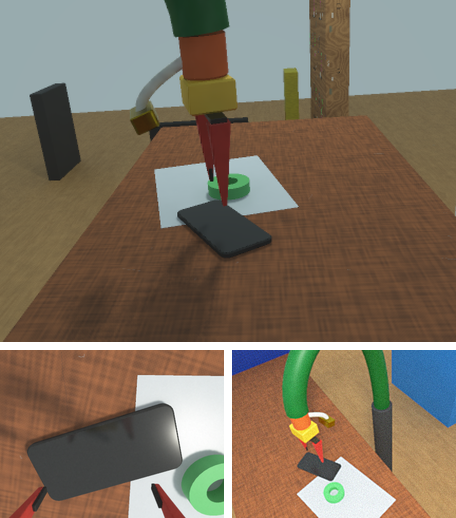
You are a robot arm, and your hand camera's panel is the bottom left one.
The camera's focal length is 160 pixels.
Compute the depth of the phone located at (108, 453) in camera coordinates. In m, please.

about 0.168m

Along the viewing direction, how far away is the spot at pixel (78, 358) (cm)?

about 14.4cm

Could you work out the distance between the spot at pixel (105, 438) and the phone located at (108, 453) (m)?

about 0.017m

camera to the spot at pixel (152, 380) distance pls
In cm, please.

about 15.3cm

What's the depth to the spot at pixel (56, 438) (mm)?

about 161mm

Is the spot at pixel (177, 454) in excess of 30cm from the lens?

no

